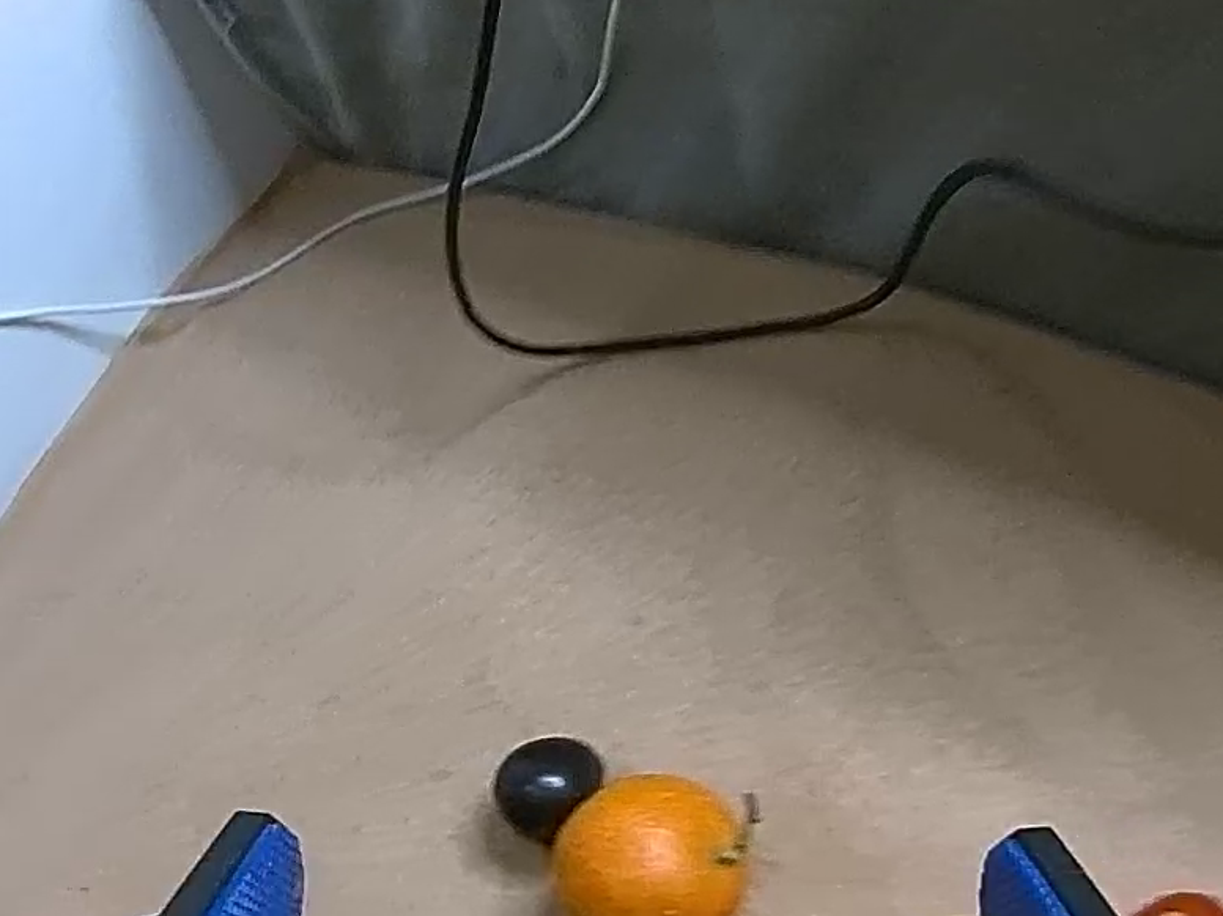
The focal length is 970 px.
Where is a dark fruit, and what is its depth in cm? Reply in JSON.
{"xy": [548, 775], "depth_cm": 18.9}
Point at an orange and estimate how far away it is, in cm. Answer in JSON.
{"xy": [653, 845], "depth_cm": 16.2}
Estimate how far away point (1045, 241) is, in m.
0.207
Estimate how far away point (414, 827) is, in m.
0.212
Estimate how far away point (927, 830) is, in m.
0.177
